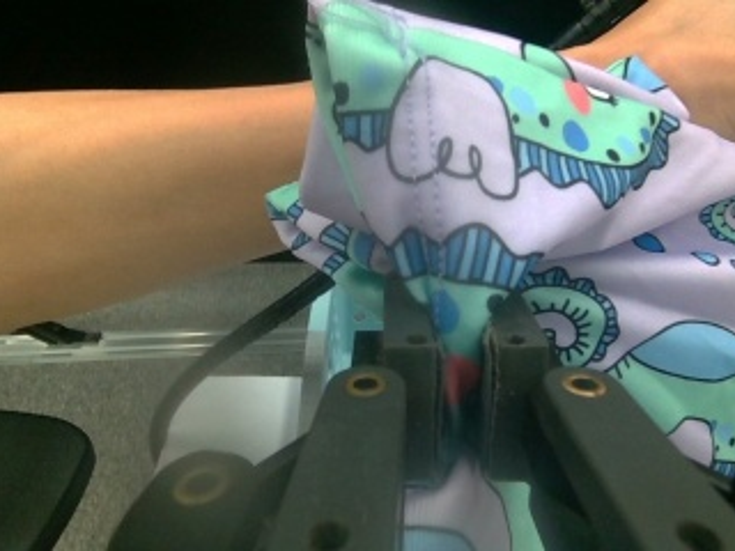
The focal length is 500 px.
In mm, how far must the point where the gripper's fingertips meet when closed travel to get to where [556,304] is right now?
28

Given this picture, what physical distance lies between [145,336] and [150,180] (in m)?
1.267

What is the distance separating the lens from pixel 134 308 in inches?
55.27

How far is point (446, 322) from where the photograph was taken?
0.089 m

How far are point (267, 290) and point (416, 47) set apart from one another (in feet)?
4.554

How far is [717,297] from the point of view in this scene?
0.117 metres

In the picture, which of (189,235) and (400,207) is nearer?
(400,207)

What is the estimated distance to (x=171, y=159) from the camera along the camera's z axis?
6.91 inches

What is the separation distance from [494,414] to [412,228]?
1.36 inches

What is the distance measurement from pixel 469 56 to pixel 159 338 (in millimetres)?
1365

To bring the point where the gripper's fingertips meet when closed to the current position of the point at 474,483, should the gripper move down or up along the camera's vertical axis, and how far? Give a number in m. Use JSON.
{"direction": "down", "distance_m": 0.030}

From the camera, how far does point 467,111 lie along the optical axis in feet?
0.289

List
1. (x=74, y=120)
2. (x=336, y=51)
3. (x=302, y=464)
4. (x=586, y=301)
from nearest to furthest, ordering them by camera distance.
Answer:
1. (x=302, y=464)
2. (x=336, y=51)
3. (x=586, y=301)
4. (x=74, y=120)

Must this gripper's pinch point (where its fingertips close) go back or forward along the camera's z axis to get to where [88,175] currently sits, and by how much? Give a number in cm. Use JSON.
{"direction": "forward", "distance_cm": 6.1}

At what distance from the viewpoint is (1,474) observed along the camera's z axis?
0.875 ft

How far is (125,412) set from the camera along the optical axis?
45.27 inches

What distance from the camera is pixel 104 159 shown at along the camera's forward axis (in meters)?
0.173

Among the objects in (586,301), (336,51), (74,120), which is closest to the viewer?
(336,51)

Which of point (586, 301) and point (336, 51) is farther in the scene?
point (586, 301)

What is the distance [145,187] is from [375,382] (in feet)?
0.452

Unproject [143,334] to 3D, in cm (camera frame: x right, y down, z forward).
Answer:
(-57.8, 15.2, 133.1)

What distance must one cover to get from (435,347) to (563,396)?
0.066 ft

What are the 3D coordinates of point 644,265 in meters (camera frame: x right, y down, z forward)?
(0.065, -0.002, 0.113)

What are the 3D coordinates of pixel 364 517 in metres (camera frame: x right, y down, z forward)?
(0.000, 0.024, 0.049)

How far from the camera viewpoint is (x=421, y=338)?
0.080m

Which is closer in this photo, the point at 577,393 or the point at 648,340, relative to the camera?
the point at 577,393

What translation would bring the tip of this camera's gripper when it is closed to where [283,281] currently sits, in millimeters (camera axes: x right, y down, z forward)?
(-256, 10, 1355)
